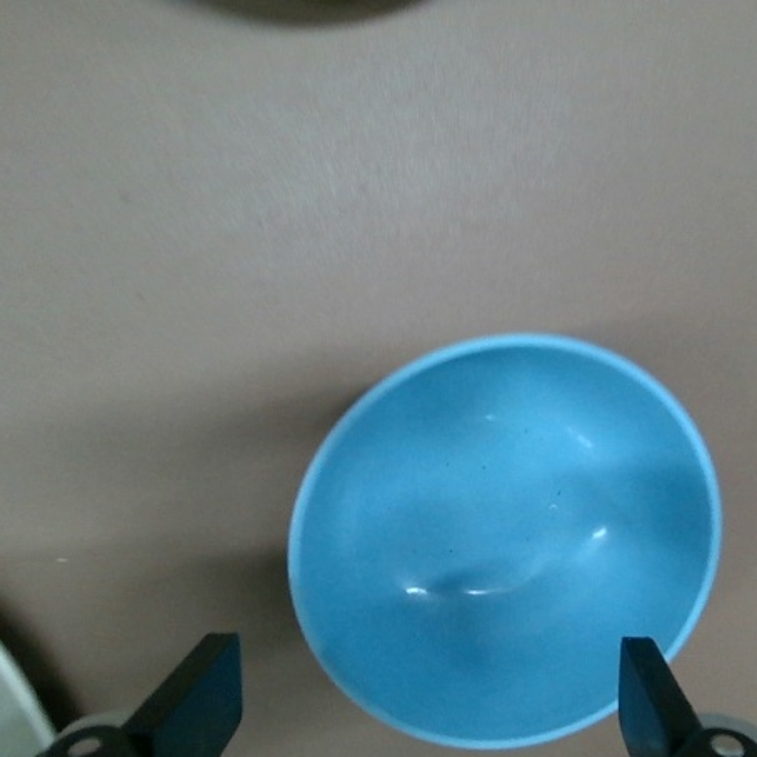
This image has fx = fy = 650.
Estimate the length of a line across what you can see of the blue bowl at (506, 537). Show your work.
Actual size ≈ 13.7 cm
Edge pixels: (341, 685), (668, 393)
Apparent size = √((668 - 341)² + (685 - 393)²) = 438 px
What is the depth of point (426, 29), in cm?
21.2
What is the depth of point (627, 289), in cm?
24.1
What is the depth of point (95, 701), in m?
0.243
